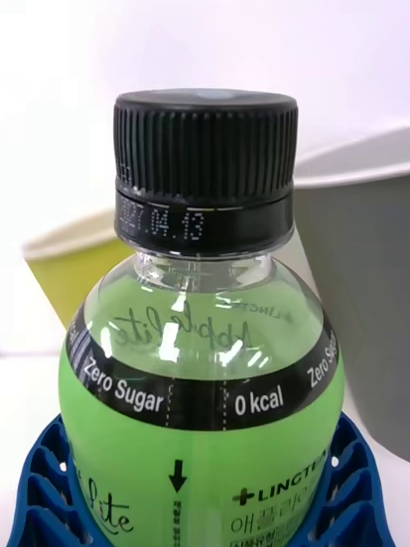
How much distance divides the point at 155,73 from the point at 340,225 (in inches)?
11.29

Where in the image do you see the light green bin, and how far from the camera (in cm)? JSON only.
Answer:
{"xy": [68, 268], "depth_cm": 31.4}

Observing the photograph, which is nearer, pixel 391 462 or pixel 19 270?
pixel 391 462

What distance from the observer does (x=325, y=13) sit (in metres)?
0.341

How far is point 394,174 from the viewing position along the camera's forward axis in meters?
0.200

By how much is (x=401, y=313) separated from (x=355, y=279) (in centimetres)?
3.4

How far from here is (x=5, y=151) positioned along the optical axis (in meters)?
0.506

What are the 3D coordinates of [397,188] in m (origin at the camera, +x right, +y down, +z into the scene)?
(0.100, -0.045, 0.202)

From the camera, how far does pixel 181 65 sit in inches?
15.70

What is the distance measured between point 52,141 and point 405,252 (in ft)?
1.411

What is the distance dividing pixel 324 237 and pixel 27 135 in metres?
0.411

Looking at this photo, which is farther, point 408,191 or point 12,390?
point 12,390

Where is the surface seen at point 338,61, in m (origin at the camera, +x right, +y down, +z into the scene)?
(0.121, -0.194, 0.352)

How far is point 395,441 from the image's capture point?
0.309 meters

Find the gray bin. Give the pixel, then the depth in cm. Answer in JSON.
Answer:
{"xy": [380, 307], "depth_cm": 24.9}

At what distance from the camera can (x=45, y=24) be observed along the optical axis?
0.422 meters

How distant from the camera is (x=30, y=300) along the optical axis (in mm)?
610

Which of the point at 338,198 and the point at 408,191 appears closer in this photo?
the point at 408,191

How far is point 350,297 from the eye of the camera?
0.264 metres

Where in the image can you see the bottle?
(203, 377)
